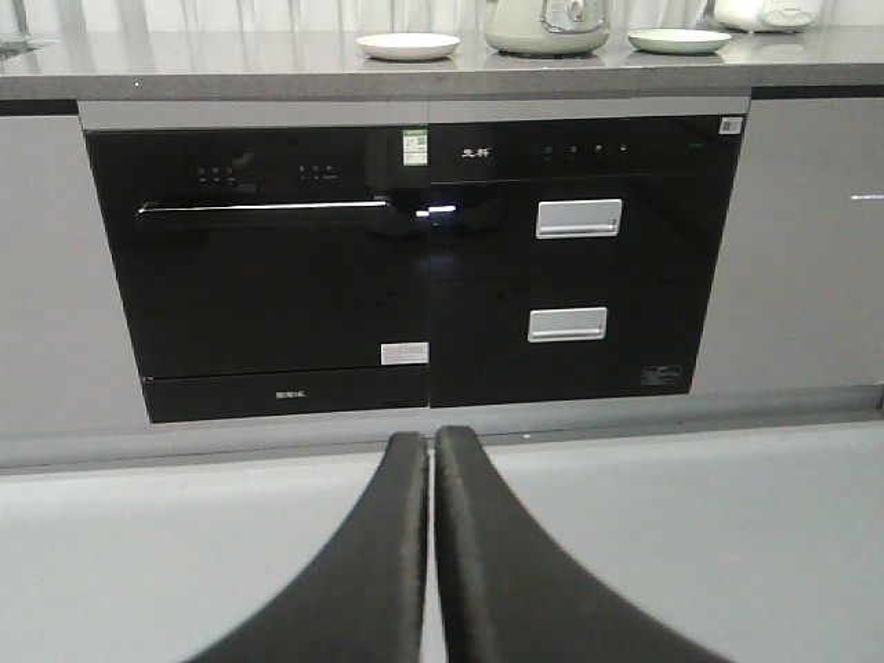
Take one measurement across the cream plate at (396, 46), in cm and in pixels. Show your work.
Real size ≈ 17.3 cm
Edges: (361, 46), (456, 46)
Apparent size = 456 − 361 = 95 px
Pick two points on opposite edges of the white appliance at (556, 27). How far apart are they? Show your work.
Real size ≈ 23.1 cm
Edges: (484, 27), (609, 27)
Apparent size = 609 − 484 = 125 px
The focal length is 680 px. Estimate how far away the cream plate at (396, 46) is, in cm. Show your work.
Distance = focal length × real size / apparent size = 680 × 17.3 / 95 = 123.8 cm
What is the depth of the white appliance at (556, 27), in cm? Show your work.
Distance = focal length × real size / apparent size = 680 × 23.1 / 125 = 125.7 cm
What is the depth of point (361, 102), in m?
1.174
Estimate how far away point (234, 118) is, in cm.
116.6
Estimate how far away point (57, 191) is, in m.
1.196
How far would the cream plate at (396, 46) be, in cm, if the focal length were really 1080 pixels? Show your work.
Distance = focal length × real size / apparent size = 1080 × 17.3 / 95 = 196.7 cm
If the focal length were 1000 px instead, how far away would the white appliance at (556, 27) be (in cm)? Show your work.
Distance = focal length × real size / apparent size = 1000 × 23.1 / 125 = 184.8 cm
